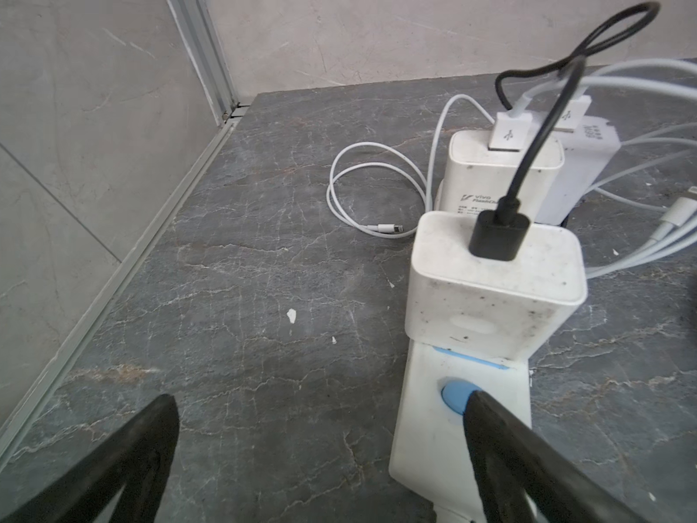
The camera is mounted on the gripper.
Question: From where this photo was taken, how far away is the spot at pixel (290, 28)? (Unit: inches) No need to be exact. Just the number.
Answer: 15

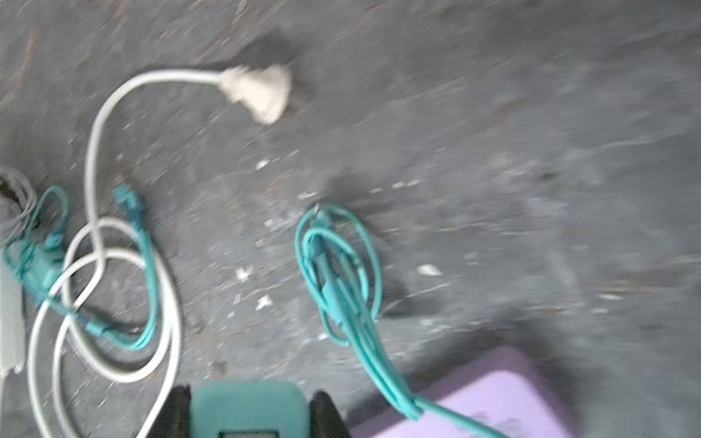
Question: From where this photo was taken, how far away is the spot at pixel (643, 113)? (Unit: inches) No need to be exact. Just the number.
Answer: 8

